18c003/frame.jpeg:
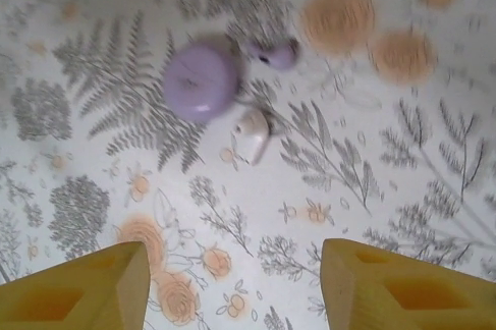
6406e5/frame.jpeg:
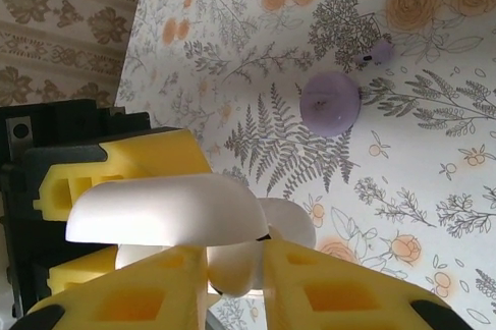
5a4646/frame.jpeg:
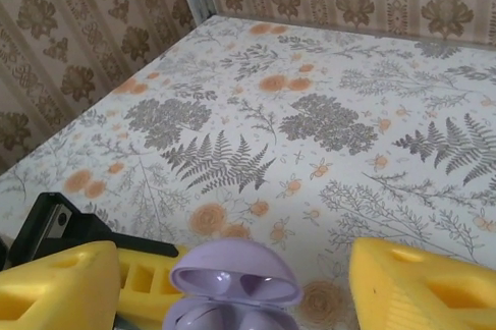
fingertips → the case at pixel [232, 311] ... 5.9cm
